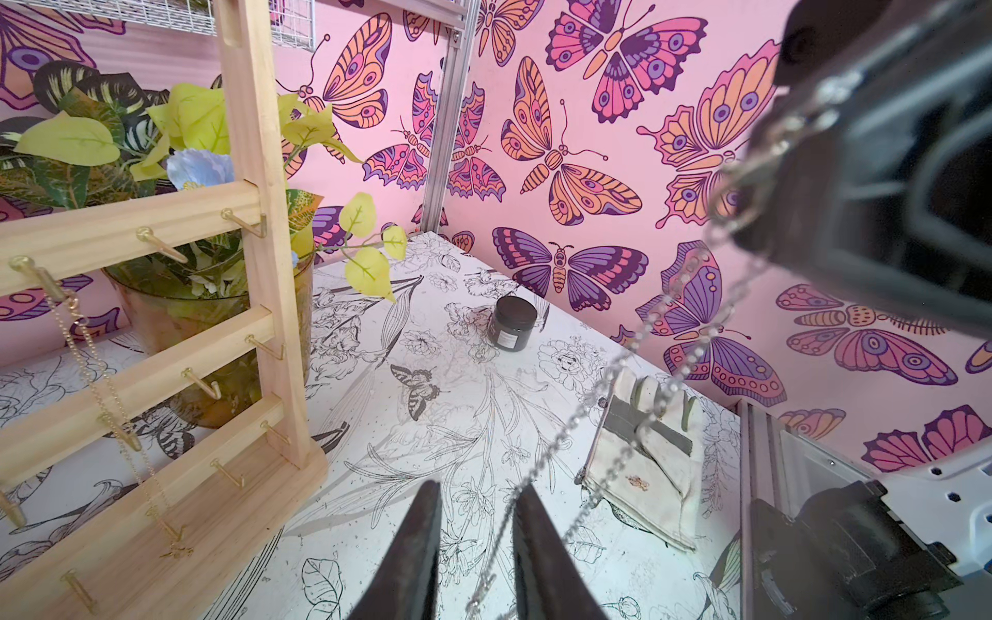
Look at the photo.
Do we move right or left to line up with the hook at (142, 233)?
A) left
B) right
-> A) left
What is the forward (approach-axis) distance from the jaw tips to the jewelry display stand at (246, 505)?
A) 7.1 centimetres
B) 52.0 centimetres
C) 26.7 centimetres
D) 13.7 centimetres
-> D) 13.7 centimetres
Please report the left/right offset of the jewelry display stand at (246, 505) from the gripper.
A) 20.6 centimetres to the left
B) 20.6 centimetres to the right
-> A) 20.6 centimetres to the left
